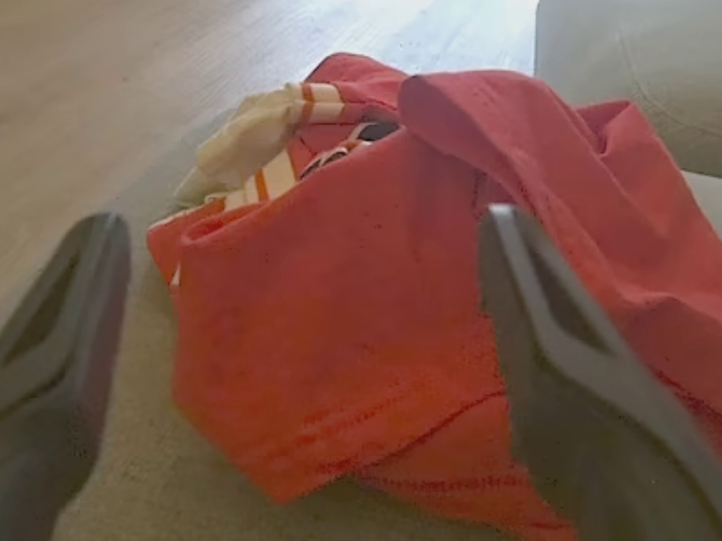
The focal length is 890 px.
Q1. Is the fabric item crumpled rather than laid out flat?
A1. Yes, it's crumpled.

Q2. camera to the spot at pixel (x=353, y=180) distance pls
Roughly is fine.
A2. 260 mm or so.

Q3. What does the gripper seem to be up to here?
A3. It seems to be reaching in to grab or pick up a piece of red cloth.

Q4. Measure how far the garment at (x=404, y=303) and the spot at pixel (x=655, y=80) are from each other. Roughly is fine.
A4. roughly 599 mm

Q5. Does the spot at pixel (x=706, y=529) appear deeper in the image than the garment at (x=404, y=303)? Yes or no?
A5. no

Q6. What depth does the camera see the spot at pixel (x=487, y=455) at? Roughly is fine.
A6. Around 254 mm.

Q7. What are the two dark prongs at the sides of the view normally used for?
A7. They are gripper fingers, used for grasping and picking things up.

